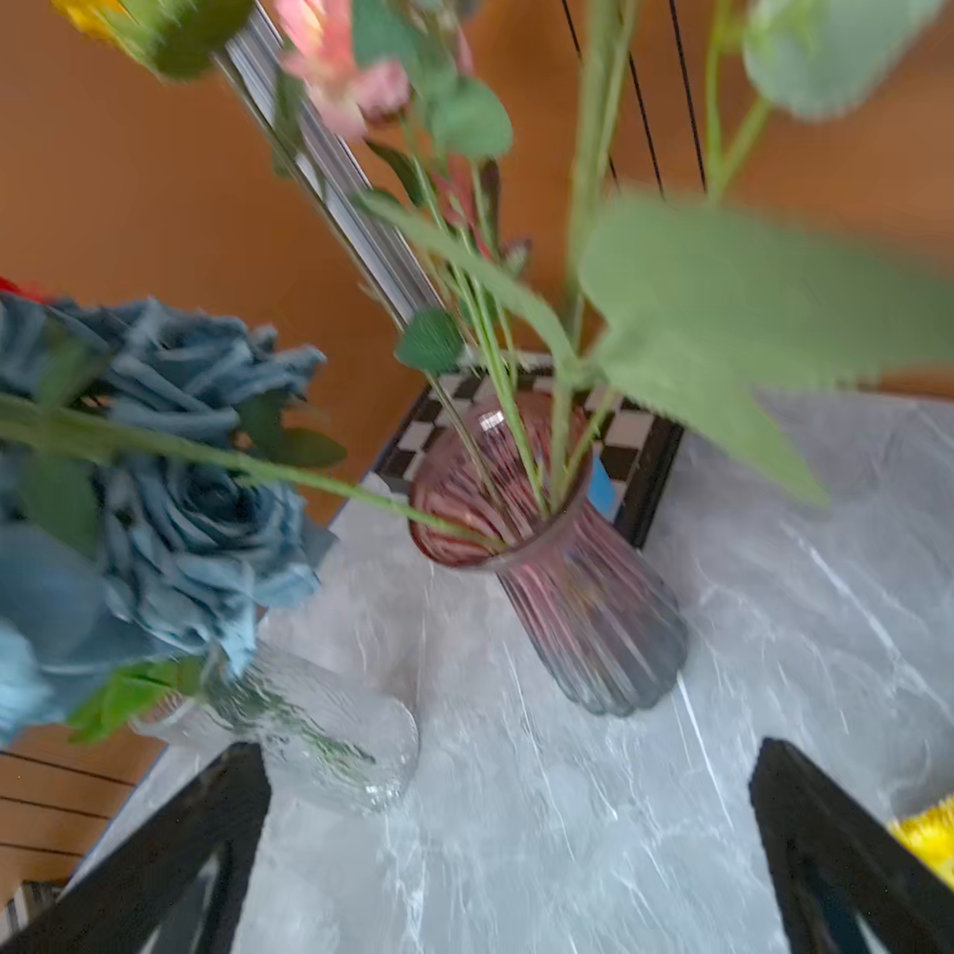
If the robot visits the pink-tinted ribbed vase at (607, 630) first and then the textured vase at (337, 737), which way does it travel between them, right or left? Left.
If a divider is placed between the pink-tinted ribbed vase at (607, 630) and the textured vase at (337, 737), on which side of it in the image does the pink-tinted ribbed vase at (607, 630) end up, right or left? Right.
